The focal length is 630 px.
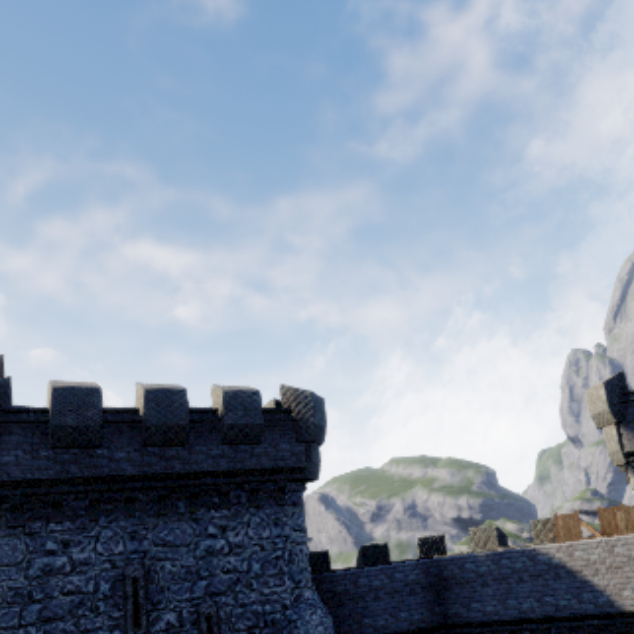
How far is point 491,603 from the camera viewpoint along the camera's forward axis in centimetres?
2240

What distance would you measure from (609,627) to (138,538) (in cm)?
1652

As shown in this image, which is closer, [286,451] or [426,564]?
[286,451]

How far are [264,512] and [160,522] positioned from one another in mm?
3481

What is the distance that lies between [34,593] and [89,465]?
383 cm

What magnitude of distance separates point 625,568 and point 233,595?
1359 centimetres

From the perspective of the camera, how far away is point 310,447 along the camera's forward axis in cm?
2251

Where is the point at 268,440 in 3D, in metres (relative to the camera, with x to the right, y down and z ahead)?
(-1.62, 4.51, 22.14)

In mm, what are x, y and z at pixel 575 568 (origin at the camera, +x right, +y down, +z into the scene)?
(9458, 9254, 20991)

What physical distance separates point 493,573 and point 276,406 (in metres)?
10.8

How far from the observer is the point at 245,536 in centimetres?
2095

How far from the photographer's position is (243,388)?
22280 mm

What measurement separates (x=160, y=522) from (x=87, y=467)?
2.81 meters

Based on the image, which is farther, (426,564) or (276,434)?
(426,564)

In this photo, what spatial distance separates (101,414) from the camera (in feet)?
64.8

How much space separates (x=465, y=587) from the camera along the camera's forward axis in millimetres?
23147

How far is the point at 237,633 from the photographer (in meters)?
19.6

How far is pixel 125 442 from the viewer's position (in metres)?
20.2

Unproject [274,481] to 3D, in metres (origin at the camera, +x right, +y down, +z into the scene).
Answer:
(-1.43, 5.93, 21.84)

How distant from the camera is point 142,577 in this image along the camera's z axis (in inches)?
753
